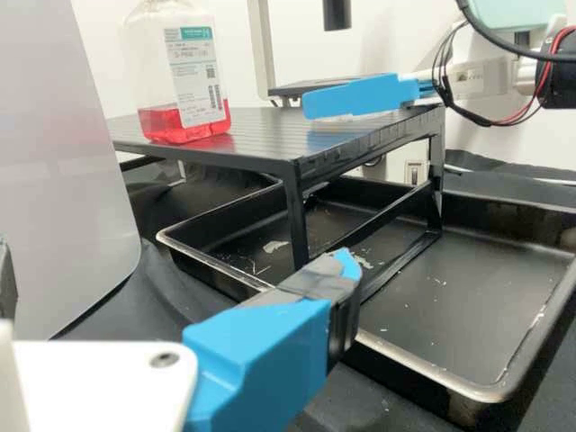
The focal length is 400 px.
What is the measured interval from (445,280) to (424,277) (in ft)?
0.061

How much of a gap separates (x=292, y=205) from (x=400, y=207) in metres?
0.162

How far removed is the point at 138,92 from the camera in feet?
1.326

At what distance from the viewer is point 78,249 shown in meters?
0.389

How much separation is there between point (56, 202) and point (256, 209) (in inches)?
9.89

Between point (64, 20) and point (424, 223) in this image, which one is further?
point (424, 223)

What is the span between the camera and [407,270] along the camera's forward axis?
406 millimetres

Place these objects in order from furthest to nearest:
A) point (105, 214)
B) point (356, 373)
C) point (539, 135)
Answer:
point (539, 135)
point (105, 214)
point (356, 373)

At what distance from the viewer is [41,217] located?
34.9 centimetres

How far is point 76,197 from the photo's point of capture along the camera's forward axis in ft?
1.262

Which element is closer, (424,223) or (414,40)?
(424,223)

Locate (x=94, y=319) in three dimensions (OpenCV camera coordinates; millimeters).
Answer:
(-184, 98, 393)

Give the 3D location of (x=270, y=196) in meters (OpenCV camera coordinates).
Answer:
(-0.022, -0.030, 0.569)

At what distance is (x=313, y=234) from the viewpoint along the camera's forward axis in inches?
20.17

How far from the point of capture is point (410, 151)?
61.2 cm

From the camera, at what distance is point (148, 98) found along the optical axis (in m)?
0.395

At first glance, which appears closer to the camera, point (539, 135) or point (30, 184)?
point (30, 184)

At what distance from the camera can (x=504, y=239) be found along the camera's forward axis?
43.6cm

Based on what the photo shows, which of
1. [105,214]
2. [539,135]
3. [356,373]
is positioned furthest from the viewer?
[539,135]

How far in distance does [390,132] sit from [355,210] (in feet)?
0.758

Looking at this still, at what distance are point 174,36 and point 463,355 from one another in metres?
0.351

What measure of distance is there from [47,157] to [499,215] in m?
0.443

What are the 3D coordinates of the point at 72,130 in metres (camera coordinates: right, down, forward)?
(-0.196, -0.080, 0.375)
